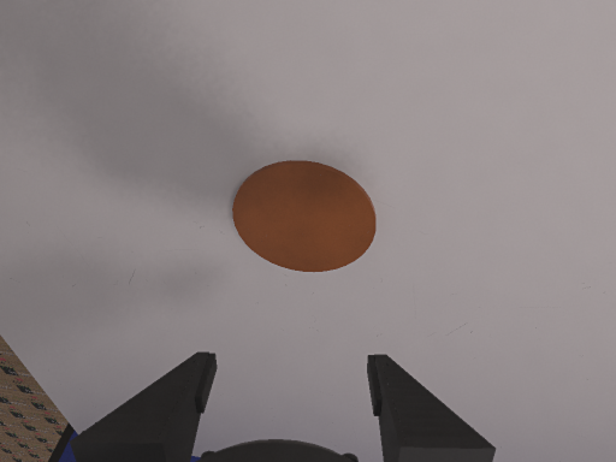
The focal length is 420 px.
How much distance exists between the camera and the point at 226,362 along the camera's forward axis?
1.349 feet

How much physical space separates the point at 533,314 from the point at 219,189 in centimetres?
23.8

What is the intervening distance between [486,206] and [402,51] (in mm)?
105

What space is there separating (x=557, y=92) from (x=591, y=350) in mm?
229

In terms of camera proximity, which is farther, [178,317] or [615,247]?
[178,317]

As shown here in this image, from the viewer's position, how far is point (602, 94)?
7.48 inches

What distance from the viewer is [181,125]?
230 mm

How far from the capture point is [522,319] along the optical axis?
307mm

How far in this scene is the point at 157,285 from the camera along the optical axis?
337mm

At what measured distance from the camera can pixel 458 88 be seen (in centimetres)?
19.6

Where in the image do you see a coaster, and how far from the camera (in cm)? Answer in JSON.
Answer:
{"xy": [304, 215], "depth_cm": 25.9}

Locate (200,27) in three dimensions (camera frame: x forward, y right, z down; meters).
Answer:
(0.192, -0.049, -0.094)

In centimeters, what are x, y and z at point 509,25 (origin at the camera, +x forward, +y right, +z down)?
(17.6, 8.5, -8.6)

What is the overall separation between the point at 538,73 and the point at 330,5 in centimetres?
9.8

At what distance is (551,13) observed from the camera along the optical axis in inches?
6.72

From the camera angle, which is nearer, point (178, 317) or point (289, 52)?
point (289, 52)

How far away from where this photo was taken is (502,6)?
0.561 ft

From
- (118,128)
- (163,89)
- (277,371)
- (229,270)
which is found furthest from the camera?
(277,371)
